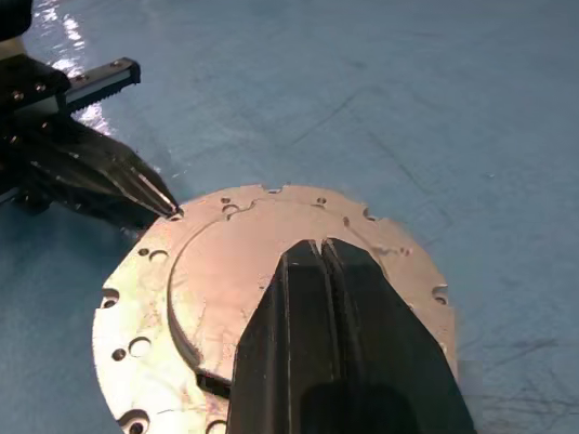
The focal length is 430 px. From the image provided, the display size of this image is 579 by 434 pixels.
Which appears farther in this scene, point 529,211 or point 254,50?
point 254,50

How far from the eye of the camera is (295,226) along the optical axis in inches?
4.69

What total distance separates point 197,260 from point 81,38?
372 mm

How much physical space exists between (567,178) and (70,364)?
220mm

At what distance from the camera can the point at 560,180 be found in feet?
0.635

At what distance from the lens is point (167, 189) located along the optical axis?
152 mm

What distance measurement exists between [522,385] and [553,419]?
0.036 feet

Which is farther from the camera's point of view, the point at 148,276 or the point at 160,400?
the point at 148,276

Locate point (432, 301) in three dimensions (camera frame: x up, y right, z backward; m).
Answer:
(-0.020, 0.034, -0.104)

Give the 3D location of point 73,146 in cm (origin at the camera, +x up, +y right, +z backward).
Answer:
(2.6, -8.1, -15.6)

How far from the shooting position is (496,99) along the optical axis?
9.47 inches

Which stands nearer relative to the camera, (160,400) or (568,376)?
(160,400)

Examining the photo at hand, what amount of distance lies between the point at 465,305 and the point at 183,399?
0.110 meters

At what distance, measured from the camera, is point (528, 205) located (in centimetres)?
18.6

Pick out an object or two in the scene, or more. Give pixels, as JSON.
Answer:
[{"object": "lid", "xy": [252, 301]}]

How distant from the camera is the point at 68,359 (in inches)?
6.18

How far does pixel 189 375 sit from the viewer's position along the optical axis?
9.0 centimetres

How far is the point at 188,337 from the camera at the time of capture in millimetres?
93
